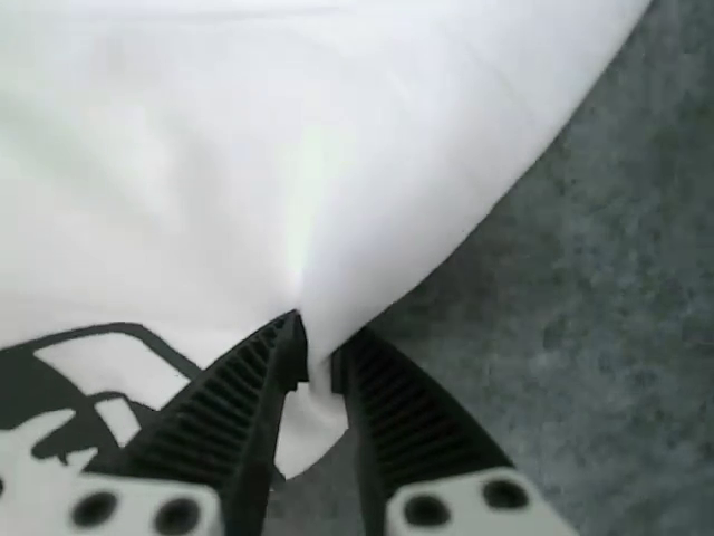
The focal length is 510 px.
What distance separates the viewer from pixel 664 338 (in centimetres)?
14.7

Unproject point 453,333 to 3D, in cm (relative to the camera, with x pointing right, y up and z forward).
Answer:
(3.0, -2.1, 14.9)

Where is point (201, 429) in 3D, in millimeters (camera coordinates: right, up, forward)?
(-26, -29, 89)

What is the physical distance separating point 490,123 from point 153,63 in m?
0.072

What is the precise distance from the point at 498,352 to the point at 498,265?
0.032 metres

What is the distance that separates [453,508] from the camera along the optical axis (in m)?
0.074

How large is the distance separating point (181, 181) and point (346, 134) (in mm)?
40

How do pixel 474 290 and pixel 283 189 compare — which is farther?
pixel 474 290

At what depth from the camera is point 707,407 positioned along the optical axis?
16.2 cm

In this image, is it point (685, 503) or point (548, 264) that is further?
point (685, 503)

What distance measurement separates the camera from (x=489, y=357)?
0.506ft

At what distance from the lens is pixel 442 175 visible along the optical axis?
11.6 centimetres

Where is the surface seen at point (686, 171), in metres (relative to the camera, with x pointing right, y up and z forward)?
(0.078, 0.021, 0.119)

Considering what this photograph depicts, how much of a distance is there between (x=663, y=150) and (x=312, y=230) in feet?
0.272

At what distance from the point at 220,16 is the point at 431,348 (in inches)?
4.11

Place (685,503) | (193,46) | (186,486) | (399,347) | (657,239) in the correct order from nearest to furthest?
1. (186,486)
2. (193,46)
3. (657,239)
4. (399,347)
5. (685,503)

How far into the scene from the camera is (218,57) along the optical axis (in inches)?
4.14

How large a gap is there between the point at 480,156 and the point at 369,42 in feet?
0.112

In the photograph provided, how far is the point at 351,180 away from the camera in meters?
0.118

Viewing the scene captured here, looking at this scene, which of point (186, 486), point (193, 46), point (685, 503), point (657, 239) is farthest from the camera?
point (685, 503)

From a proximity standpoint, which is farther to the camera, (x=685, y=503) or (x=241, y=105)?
(x=685, y=503)

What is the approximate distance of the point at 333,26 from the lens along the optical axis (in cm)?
10.1

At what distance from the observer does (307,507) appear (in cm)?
20.4
